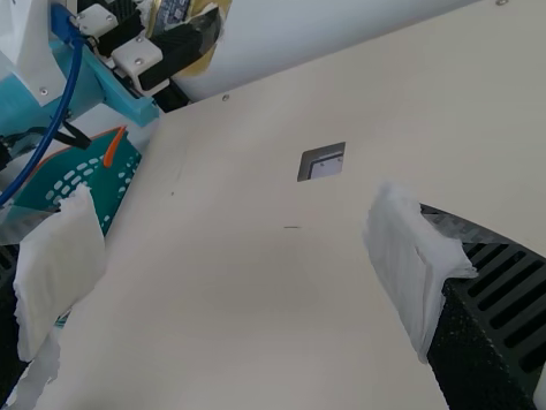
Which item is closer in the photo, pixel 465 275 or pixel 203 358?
pixel 465 275

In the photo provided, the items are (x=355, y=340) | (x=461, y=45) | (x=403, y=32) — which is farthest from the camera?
(x=403, y=32)

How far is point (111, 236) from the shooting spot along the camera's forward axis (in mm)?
740

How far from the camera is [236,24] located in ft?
2.459

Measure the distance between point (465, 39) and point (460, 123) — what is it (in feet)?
0.455

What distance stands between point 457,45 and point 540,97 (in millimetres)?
142

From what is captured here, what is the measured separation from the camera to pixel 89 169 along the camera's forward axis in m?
0.969

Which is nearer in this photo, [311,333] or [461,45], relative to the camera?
[311,333]

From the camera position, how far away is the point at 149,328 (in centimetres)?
56.9

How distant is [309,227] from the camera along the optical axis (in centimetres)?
52.7

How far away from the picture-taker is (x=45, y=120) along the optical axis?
344 millimetres

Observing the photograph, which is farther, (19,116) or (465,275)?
(19,116)

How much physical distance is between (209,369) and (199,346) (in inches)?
1.34

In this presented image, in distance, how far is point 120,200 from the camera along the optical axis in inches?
31.39

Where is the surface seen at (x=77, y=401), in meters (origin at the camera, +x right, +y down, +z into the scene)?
(-0.250, 0.251, 0.561)

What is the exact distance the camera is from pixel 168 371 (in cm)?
51.3

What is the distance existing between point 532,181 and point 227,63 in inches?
22.09

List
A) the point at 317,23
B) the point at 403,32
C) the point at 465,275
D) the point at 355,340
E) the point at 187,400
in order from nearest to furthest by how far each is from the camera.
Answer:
the point at 465,275
the point at 355,340
the point at 187,400
the point at 403,32
the point at 317,23

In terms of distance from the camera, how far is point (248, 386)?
449mm

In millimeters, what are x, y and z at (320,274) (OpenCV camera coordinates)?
(50, 74, 481)

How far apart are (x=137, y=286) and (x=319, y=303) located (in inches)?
11.54

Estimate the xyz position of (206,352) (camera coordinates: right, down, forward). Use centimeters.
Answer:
(-7.4, 16.6, 50.0)

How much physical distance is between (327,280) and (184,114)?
49.7 cm
